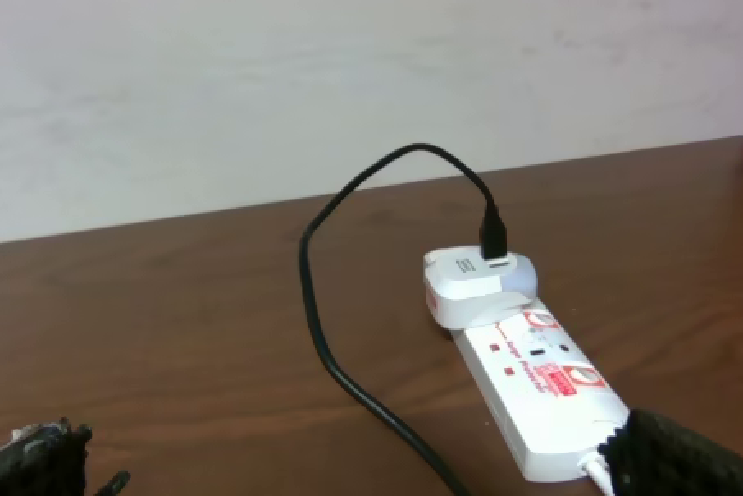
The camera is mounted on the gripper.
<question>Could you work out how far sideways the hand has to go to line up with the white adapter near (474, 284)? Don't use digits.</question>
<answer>right: nine centimetres</answer>
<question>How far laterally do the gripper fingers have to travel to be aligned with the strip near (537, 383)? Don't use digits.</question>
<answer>right: eleven centimetres</answer>
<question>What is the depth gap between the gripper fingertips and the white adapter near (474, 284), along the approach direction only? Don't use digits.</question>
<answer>twenty-three centimetres</answer>
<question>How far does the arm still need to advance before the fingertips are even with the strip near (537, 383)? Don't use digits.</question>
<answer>seventeen centimetres</answer>
